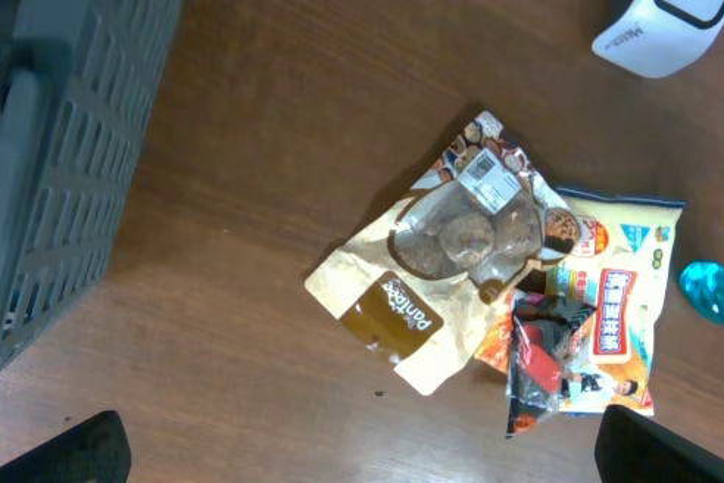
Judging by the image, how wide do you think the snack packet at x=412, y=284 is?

13.8 cm

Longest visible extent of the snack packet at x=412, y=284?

22.1 cm

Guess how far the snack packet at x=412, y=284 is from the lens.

41.7 cm

